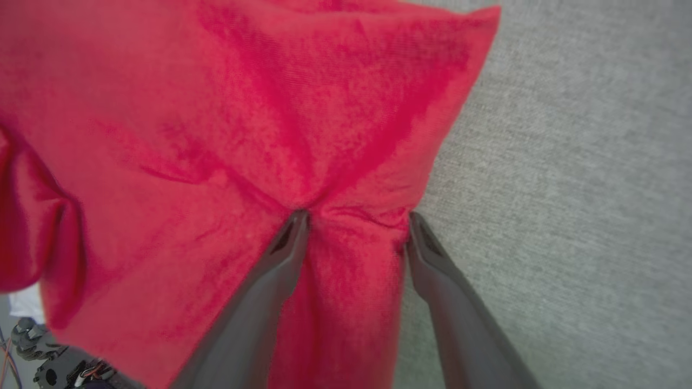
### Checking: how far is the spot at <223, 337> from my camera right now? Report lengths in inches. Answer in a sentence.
The spot at <223, 337> sits about 2.3 inches away.

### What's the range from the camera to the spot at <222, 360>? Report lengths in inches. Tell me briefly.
2.2 inches or so.

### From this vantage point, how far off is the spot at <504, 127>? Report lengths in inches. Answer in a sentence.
The spot at <504, 127> sits about 4.0 inches away.

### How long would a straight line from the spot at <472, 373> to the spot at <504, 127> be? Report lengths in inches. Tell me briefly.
Just about 3.3 inches.

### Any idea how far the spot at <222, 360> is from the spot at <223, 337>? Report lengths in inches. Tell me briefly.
Close to 0.2 inches.

